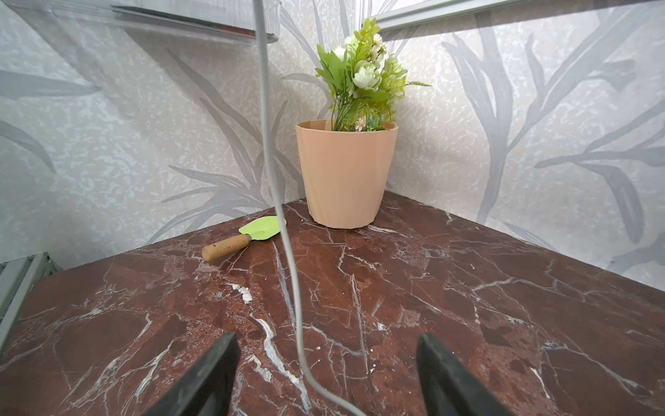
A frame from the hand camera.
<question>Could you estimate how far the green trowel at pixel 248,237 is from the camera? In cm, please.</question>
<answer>42.2</answer>
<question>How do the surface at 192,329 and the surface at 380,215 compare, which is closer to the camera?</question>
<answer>surface at 192,329</answer>
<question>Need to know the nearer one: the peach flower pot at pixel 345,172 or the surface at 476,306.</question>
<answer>surface at 476,306</answer>
